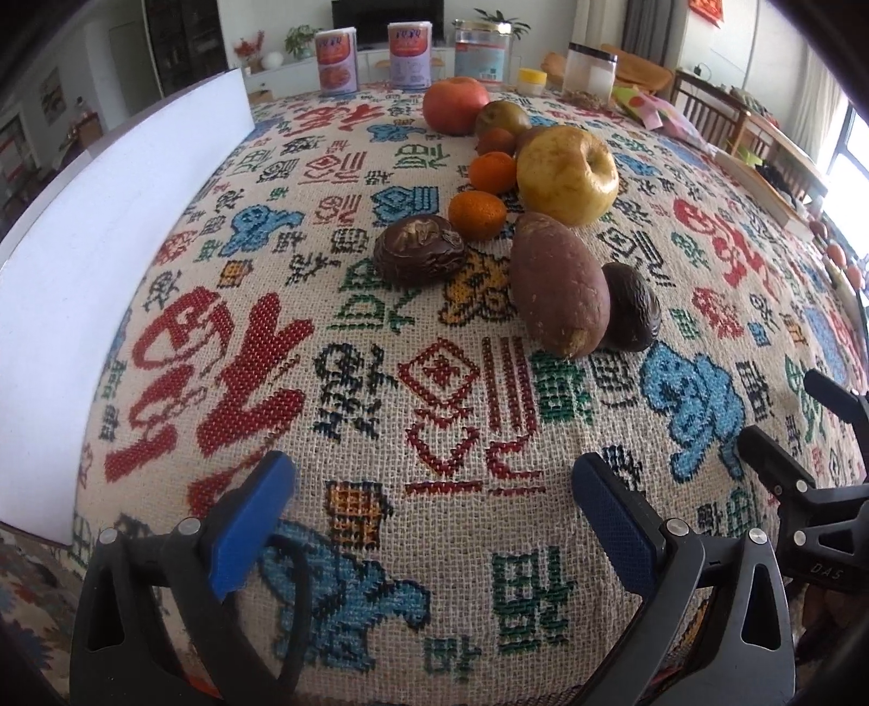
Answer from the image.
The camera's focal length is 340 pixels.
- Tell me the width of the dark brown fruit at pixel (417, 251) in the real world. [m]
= 0.042
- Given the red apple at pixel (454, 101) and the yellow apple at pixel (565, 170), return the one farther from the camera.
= red apple
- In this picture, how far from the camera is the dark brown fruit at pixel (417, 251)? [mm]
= 140
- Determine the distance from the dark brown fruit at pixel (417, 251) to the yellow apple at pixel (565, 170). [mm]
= 90
